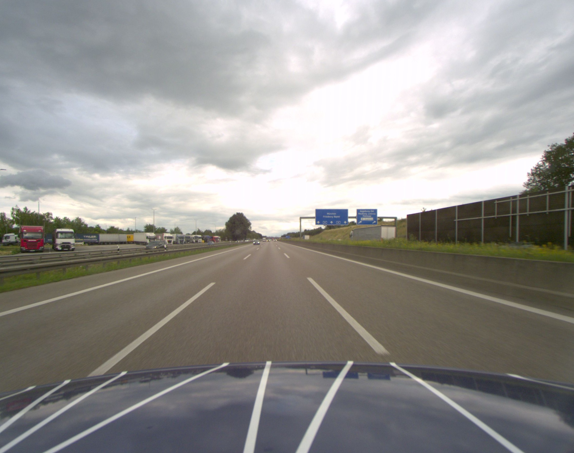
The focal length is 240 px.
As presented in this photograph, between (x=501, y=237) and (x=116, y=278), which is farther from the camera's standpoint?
(x=501, y=237)

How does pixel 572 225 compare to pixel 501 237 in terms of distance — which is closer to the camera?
pixel 572 225

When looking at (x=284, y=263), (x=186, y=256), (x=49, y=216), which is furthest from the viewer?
(x=49, y=216)

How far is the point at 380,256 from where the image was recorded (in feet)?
43.2

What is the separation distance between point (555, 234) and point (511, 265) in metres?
33.4

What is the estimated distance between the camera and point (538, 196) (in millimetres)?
30964

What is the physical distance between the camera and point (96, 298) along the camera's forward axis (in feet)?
22.3

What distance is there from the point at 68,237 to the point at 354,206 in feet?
202

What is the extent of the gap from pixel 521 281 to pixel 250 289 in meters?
6.92

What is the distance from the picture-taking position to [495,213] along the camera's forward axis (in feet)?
120

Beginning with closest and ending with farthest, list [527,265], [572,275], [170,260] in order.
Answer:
[572,275]
[527,265]
[170,260]

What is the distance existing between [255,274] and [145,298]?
5.21 m

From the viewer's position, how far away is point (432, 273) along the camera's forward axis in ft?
29.3

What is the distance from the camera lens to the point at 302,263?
15.5 m

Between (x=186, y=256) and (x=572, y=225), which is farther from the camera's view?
(x=572, y=225)

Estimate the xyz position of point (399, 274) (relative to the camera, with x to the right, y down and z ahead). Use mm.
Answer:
(4712, 2045, 10529)

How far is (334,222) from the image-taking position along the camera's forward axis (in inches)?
2583

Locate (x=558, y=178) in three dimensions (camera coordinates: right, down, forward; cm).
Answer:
(6612, -1151, 6547)

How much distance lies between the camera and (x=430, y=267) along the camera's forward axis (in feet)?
29.8

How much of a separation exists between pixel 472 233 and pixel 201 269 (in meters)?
43.3

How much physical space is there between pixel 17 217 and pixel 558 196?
309 feet

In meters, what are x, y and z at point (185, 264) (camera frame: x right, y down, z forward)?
(-7.32, 2.70, 16.61)

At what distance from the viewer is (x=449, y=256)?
8.76 meters
